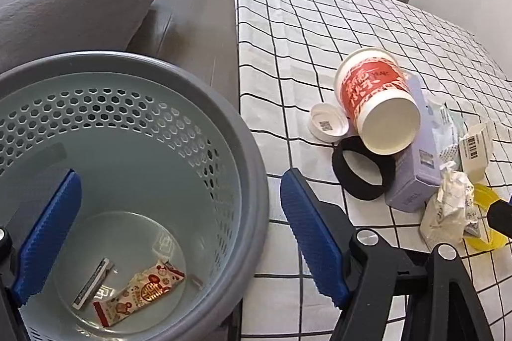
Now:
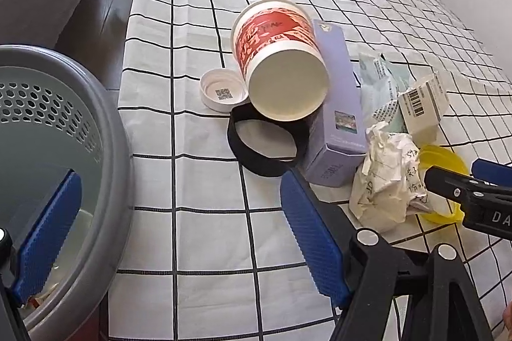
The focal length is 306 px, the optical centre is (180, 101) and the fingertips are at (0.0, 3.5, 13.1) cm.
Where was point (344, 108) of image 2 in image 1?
[425, 147]
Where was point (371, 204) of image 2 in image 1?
[439, 226]
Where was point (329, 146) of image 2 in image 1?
[417, 177]
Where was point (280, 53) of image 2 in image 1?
[391, 100]
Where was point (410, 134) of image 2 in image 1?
[465, 172]
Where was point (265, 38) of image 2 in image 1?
[378, 85]
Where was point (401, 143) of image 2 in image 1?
[461, 180]
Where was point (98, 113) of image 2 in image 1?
[237, 133]
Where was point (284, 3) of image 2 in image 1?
[382, 53]
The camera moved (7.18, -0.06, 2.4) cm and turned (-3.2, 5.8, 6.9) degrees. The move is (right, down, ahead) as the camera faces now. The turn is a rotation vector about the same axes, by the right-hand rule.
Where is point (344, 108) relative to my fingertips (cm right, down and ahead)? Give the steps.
Match in image 1: (425, 147)
Lens distortion: too large to triangulate
Estimated depth ≈ 18.4 cm
Right of the camera ≈ 11.0 cm
Down from the camera ≈ 0.5 cm
Offset = (right, down, depth) − fingertips = (11.0, 0.5, 18.4) − (0.0, 3.5, 13.1) = (11.0, -3.0, 5.3) cm
Between the fingers? no
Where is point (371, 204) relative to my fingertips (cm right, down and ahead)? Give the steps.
Match in image 1: (439, 226)
Lens distortion: too large to triangulate
Estimated depth ≈ 15.3 cm
Right of the camera ≈ 11.7 cm
Down from the camera ≈ 6.3 cm
Offset = (right, down, depth) − fingertips = (11.7, 6.3, 15.3) − (0.0, 3.5, 13.1) = (11.7, 2.8, 2.2) cm
Between the fingers? no
